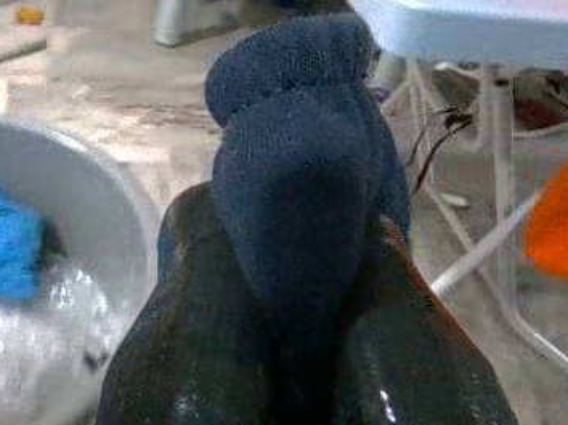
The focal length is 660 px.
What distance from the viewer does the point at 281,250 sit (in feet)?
0.209

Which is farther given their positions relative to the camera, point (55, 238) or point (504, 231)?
point (504, 231)

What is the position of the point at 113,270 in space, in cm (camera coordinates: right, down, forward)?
(-13.3, 4.5, 50.2)

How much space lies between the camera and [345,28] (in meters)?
0.075

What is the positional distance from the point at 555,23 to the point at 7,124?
17.48 inches

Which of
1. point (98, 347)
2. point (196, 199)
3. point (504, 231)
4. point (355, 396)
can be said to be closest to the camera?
point (355, 396)

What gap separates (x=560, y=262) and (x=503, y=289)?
0.508 meters

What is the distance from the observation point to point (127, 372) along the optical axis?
61mm

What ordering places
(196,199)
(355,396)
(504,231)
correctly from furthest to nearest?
(504,231) → (196,199) → (355,396)

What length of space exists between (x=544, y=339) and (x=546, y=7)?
853 mm

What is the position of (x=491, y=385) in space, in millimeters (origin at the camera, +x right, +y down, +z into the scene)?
(19, 16, 63)

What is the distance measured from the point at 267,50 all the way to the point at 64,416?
308mm

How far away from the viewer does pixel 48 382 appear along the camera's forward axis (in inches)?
15.29

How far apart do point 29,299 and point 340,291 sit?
412 millimetres

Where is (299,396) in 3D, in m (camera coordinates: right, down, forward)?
(0.001, 0.019, 0.068)

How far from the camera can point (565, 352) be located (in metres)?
1.304

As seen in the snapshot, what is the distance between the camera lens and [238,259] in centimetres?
6.9

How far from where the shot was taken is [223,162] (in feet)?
0.224

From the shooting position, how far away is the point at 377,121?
78 mm

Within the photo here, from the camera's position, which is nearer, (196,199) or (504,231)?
(196,199)

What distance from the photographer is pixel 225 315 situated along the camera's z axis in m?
0.064

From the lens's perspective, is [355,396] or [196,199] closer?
[355,396]
